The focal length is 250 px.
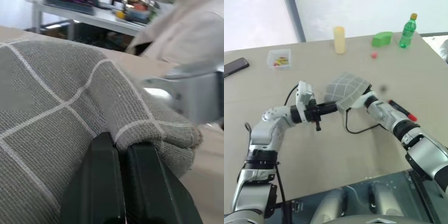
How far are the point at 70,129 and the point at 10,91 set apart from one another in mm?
30

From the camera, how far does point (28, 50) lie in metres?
0.116

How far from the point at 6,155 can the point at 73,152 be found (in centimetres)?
2.5

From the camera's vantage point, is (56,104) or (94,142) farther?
(56,104)

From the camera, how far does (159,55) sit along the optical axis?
836 millimetres

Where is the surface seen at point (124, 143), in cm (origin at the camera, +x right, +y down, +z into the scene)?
(0.4, 1.0, 8.3)

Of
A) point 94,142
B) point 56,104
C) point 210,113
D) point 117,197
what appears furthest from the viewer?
point 210,113

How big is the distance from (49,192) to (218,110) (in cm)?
17.8

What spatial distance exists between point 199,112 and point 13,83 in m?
0.160

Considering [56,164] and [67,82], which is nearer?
[56,164]

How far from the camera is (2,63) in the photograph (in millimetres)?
108

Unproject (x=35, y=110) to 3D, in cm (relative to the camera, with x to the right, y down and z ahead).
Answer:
(-3.2, -0.1, 10.1)

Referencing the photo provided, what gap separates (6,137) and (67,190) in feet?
0.123

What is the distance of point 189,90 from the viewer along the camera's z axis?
0.213 metres

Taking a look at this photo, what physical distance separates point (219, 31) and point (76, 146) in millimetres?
765

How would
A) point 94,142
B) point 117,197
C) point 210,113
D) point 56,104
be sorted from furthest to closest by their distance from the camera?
point 210,113
point 56,104
point 94,142
point 117,197

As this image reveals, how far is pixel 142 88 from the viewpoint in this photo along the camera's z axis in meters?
0.098

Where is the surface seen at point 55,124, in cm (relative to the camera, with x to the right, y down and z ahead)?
(-2.3, 0.5, 10.0)

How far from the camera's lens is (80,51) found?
118mm

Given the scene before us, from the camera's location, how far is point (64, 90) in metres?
0.111

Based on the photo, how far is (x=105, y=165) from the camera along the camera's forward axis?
0.070 m

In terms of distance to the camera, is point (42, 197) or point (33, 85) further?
point (33, 85)

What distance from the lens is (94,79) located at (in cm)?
11.0
